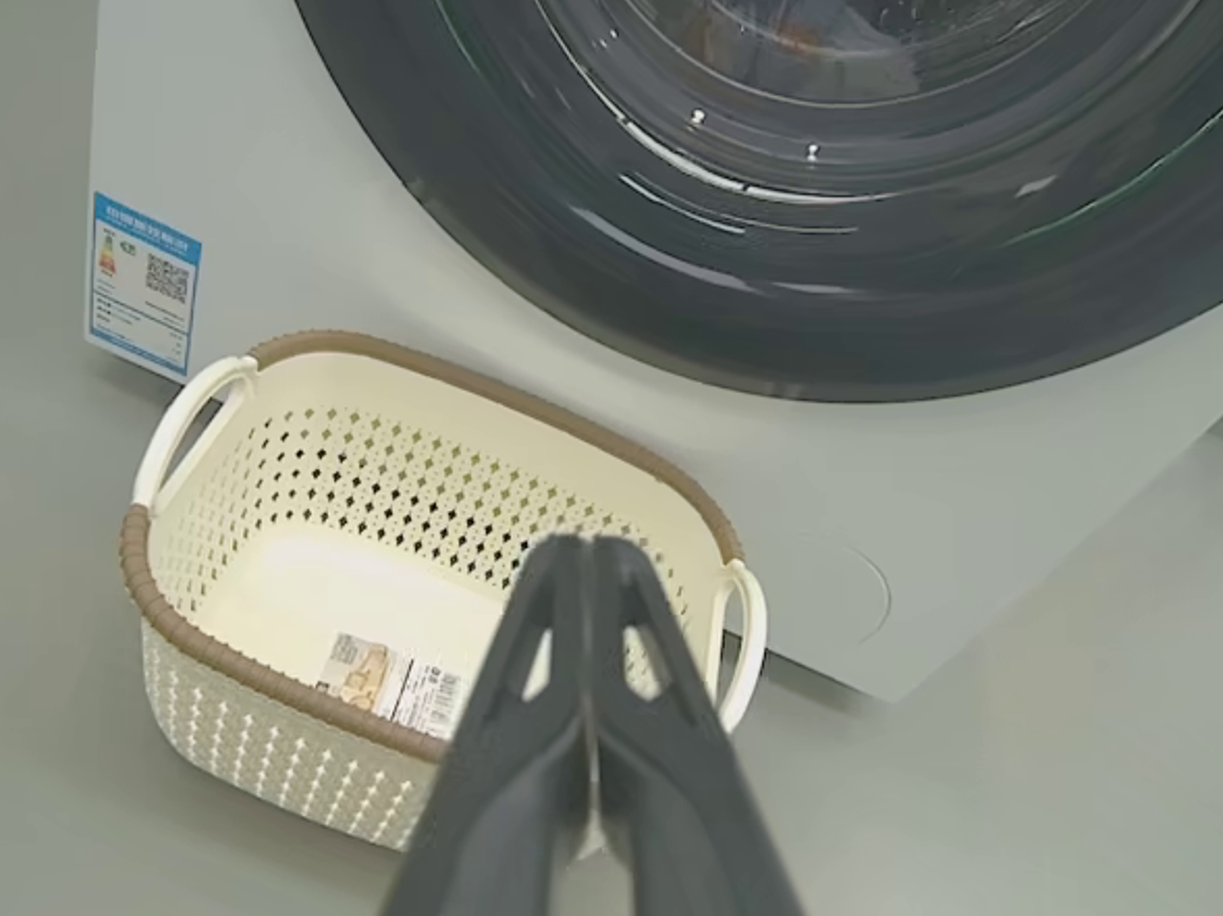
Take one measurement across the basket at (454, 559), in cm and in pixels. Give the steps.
Actual size ≈ 24.2 cm
Endpoints: (344, 828), (522, 394)
Apparent size = √((522 − 344)² + (828 − 394)²) = 469 px
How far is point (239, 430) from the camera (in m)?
0.549
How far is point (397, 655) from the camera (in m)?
0.580
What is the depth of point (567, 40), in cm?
45.5
